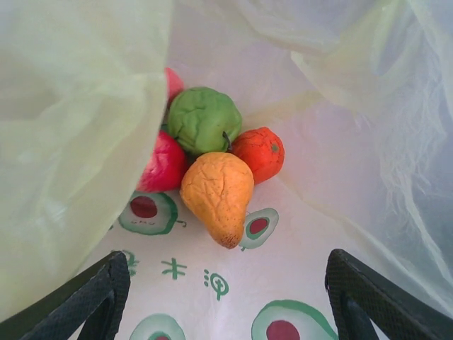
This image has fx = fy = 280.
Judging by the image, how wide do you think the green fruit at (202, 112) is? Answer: Approximately 68 millimeters.
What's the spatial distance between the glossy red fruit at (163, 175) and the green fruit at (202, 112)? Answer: Approximately 67 millimeters.
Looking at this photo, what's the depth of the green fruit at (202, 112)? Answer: Approximately 253 millimeters.
